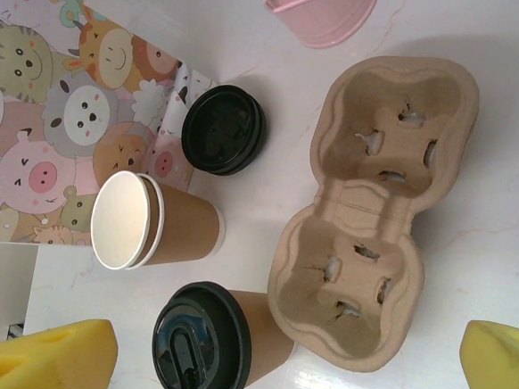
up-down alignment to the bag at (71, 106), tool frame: up 2.2cm
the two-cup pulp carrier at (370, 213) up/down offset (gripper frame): down 3.2cm
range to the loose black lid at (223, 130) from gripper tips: 30.3cm
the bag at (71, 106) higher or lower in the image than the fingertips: higher
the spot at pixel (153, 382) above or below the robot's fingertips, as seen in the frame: below
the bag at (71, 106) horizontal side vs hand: left
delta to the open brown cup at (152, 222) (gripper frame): left 11.1cm; down 6.4cm; forward 18.3cm
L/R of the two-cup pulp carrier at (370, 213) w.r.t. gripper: right
